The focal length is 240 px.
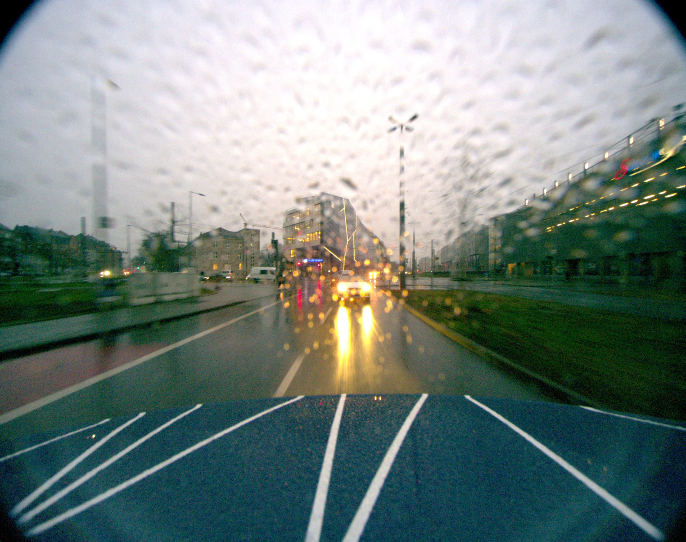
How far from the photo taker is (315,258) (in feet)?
243

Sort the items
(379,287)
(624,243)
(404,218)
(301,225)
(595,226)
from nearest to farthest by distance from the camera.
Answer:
(404,218) < (379,287) < (624,243) < (595,226) < (301,225)

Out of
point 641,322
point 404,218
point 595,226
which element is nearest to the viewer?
point 641,322

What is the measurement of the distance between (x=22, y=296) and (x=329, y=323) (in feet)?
70.9

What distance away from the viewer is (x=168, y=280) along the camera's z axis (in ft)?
39.1

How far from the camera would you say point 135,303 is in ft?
33.7

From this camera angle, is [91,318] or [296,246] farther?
[296,246]

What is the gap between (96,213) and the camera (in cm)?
899

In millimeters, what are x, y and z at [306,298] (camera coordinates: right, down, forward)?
(-2427, 1566, 15498)

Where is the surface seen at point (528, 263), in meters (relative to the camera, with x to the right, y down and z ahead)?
(59.14, -3.15, 77.42)

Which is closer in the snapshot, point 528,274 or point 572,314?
point 572,314

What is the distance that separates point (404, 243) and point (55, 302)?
66.1 feet

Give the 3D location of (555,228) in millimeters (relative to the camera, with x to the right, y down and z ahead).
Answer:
(55404, -11737, 63151)

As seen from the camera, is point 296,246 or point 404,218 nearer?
point 404,218

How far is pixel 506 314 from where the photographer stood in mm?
8762

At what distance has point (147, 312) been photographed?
9.39m

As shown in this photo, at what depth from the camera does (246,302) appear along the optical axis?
13866mm

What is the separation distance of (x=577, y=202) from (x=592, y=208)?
954cm

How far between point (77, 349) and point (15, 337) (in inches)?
77.7

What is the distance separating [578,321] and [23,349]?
1483 cm

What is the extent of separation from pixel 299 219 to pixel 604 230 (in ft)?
225

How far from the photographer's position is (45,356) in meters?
5.29

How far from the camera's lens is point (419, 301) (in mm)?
12173
